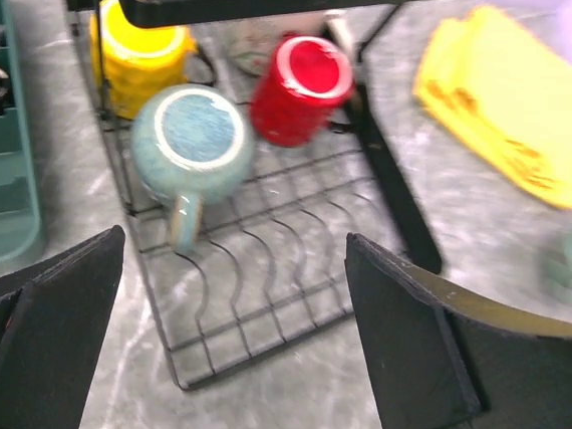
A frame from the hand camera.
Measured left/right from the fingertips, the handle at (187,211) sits five centimetres to the left.
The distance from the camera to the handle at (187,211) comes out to thirty-one centimetres.
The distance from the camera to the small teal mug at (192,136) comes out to thirty-two centimetres.
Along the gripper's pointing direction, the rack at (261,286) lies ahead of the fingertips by ten centimetres.
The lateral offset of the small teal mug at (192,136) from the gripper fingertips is four centimetres to the left.
